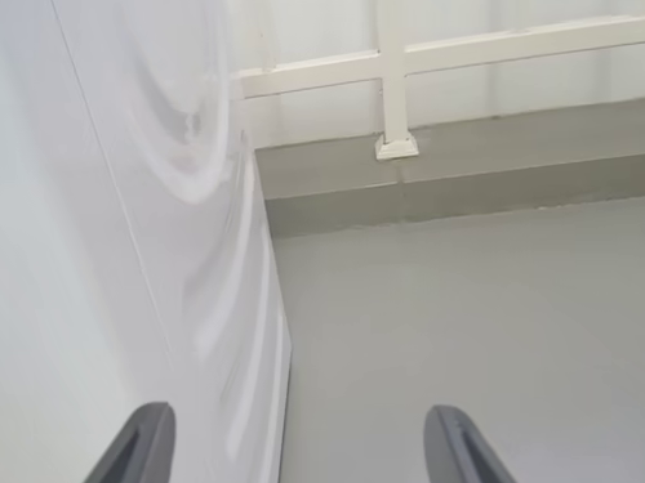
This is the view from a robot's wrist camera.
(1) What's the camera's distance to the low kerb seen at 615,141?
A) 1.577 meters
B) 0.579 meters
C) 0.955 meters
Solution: C
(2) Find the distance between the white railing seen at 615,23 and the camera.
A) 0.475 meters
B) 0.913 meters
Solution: B
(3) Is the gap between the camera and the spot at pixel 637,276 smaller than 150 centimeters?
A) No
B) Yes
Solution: B
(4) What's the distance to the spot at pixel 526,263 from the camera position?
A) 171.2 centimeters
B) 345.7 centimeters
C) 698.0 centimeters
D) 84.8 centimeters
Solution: D
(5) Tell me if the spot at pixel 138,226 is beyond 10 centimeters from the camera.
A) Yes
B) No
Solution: A
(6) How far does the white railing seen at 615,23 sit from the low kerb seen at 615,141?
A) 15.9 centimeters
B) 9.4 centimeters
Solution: A
